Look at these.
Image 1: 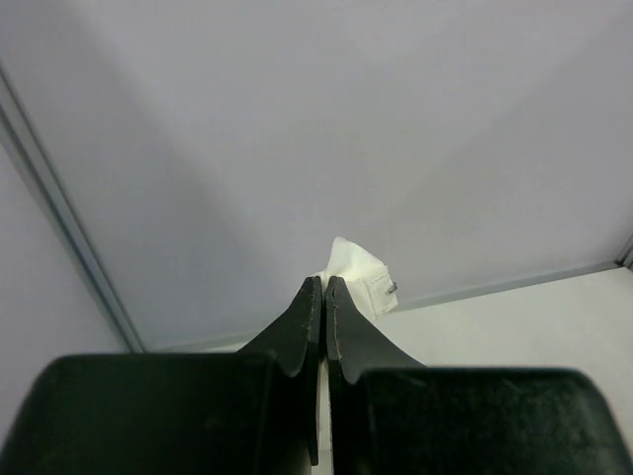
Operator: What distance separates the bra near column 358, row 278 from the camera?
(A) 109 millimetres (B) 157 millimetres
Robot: B
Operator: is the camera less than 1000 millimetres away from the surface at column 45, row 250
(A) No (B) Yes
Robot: B
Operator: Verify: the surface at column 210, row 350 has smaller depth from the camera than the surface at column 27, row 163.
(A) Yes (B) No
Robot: B
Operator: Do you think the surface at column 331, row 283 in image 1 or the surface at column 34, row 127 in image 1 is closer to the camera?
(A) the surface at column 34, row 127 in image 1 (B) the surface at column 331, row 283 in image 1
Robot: B
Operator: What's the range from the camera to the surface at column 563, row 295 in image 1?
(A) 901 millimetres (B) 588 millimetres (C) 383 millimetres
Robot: A
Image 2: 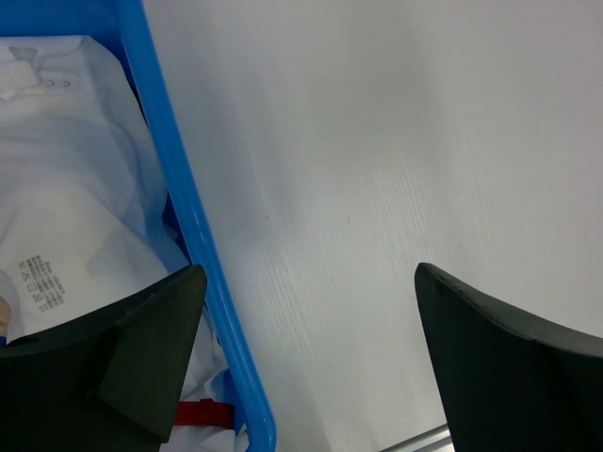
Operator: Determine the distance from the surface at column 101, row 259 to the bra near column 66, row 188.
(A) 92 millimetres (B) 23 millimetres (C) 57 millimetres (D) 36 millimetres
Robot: C
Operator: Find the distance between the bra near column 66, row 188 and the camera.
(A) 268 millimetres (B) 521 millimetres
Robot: A
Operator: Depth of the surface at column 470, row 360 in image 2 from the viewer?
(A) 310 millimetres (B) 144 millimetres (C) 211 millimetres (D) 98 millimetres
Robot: D
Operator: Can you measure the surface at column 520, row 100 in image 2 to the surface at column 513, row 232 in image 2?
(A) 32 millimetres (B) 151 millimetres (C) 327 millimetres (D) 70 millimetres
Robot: B
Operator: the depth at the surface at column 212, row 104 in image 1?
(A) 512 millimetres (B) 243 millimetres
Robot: A
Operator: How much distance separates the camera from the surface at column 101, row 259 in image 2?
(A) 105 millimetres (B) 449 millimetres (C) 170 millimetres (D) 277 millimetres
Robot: D
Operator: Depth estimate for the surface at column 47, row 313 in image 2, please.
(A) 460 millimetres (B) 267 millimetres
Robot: B
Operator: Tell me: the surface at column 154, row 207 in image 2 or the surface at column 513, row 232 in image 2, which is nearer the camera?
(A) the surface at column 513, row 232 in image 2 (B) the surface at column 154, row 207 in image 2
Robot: B
